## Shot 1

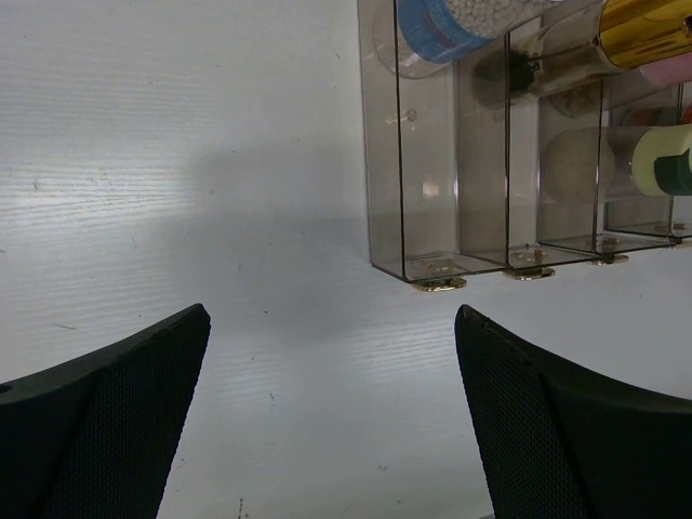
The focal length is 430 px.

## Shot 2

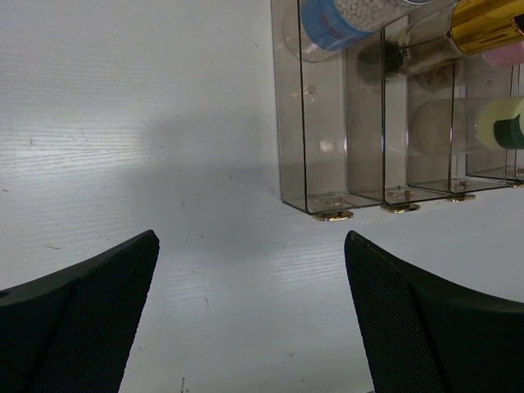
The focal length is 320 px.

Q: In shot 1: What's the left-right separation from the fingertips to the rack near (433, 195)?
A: The lateral move that lines the hand up with the rack near (433, 195) is 2.9 inches right.
